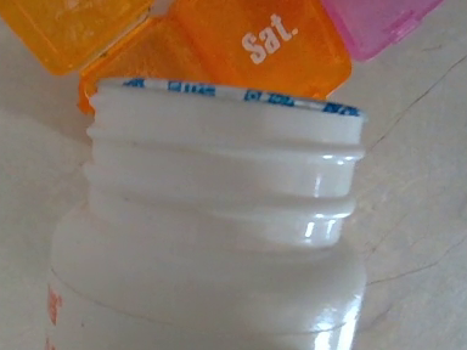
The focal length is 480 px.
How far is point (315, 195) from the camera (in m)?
0.061
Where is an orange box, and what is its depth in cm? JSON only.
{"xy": [255, 21], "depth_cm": 10.5}
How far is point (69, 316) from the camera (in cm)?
6.4
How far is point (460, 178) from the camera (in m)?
0.155
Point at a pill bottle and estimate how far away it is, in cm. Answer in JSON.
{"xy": [207, 281], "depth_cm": 5.7}
